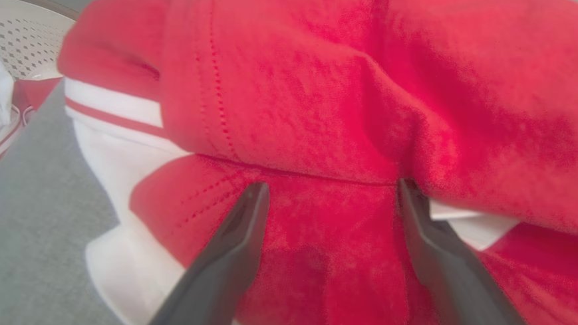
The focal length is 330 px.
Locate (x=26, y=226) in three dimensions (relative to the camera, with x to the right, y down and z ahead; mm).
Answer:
(-99, 24, 140)

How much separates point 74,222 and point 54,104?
0.061 meters

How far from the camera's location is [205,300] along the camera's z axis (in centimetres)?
6.9

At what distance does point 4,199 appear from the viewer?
14.7cm

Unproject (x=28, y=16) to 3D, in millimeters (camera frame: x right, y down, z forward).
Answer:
(-346, -195, 469)

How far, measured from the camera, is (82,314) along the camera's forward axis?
4.84 inches

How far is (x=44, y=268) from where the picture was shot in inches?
5.19

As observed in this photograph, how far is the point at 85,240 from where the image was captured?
13.3cm

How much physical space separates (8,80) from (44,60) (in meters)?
0.053

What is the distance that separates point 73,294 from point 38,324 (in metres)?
0.015

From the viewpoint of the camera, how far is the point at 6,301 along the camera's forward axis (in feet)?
0.427

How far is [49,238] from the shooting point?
5.34 inches

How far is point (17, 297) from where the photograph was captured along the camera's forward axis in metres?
0.130

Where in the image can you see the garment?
(380,78)
